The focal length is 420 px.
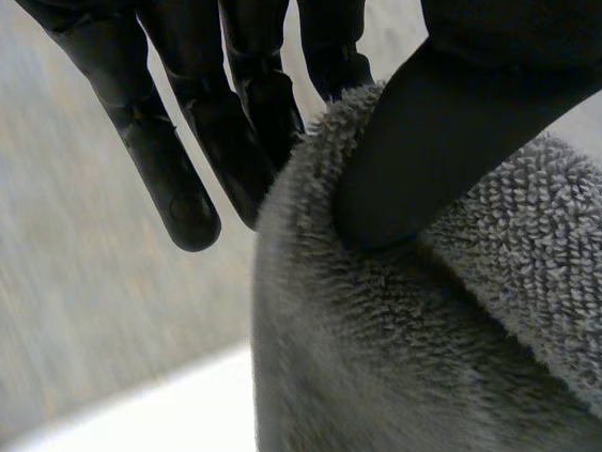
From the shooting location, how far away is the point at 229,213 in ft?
2.089

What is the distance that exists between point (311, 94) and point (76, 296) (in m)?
0.457

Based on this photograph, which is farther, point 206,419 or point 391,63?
point 391,63

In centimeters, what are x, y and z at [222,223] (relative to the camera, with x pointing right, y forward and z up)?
(-11.7, 63.6, 0.3)

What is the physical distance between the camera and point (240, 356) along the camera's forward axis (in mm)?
639

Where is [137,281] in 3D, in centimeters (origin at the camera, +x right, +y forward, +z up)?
(-23.4, 60.6, -8.0)

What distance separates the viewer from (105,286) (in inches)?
23.40

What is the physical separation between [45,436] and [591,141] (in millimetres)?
1063

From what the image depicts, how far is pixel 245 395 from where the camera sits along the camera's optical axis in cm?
54.2

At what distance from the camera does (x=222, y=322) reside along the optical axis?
642 mm

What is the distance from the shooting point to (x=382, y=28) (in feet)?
2.283

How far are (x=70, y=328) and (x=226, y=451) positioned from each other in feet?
0.906

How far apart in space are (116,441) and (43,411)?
129mm

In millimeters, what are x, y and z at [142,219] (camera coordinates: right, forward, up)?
(-225, 604, 9)

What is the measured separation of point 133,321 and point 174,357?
0.082m

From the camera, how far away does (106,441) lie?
21.30 inches

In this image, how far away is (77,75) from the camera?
1.869 feet

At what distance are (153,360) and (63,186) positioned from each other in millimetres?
275

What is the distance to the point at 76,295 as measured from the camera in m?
0.585
